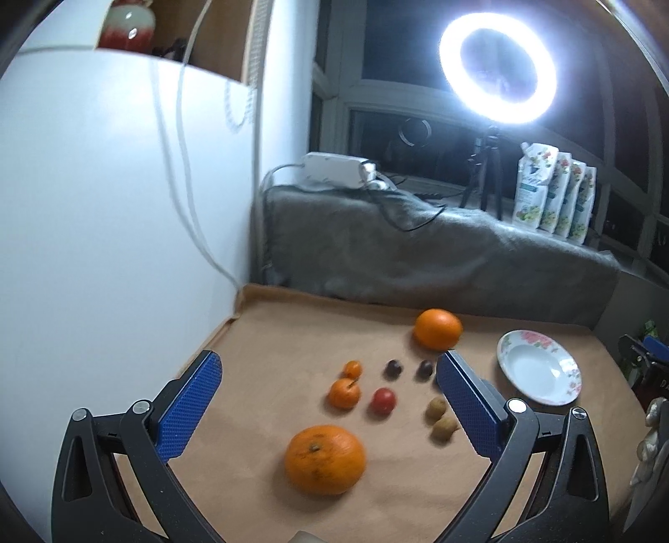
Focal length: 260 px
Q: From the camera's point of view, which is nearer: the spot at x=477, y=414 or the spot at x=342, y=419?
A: the spot at x=477, y=414
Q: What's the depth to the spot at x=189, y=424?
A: 73mm
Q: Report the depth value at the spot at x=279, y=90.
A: 408mm
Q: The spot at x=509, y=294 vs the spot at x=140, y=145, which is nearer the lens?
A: the spot at x=140, y=145
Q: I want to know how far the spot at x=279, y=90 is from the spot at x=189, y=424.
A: 545mm
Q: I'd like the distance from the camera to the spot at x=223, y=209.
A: 350mm
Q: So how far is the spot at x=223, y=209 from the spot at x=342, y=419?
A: 329mm
